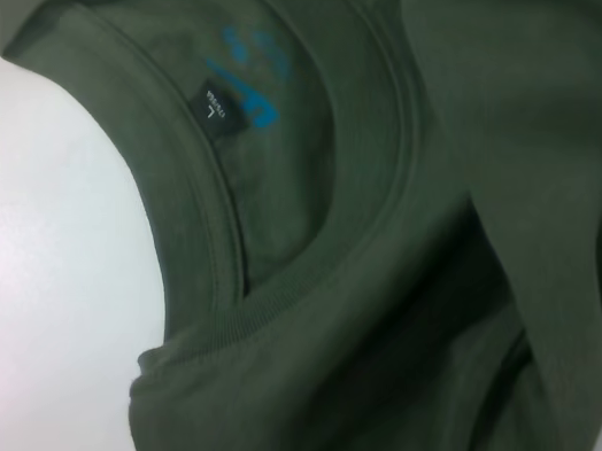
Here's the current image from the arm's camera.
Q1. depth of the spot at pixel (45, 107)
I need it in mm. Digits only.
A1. 253

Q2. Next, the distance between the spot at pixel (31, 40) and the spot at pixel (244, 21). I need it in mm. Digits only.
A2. 84

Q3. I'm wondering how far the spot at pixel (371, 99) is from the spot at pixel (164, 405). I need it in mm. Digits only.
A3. 108

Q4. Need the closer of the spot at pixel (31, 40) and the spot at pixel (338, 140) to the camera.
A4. spot at pixel (338, 140)

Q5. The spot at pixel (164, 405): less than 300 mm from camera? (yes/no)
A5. yes

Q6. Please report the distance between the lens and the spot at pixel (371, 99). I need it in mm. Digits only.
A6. 213

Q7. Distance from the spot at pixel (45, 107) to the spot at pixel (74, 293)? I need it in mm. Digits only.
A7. 69

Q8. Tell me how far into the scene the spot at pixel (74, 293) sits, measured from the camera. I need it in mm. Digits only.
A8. 238

